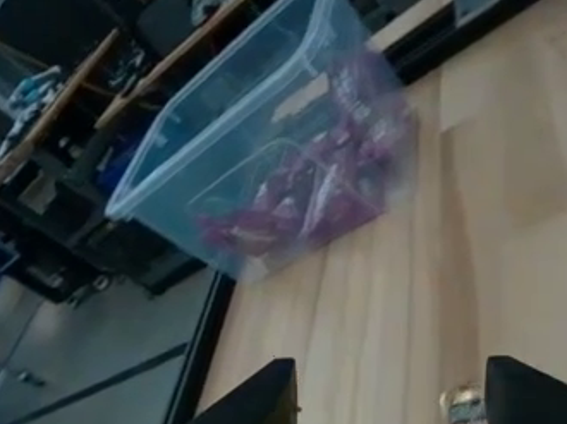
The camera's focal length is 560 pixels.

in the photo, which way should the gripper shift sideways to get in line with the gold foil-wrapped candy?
right
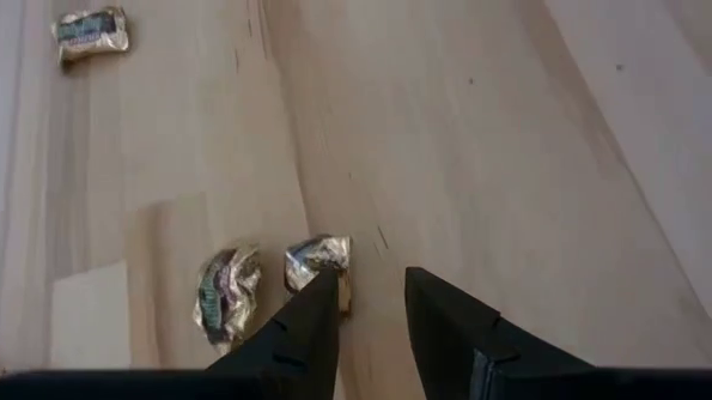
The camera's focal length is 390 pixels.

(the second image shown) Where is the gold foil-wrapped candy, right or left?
left
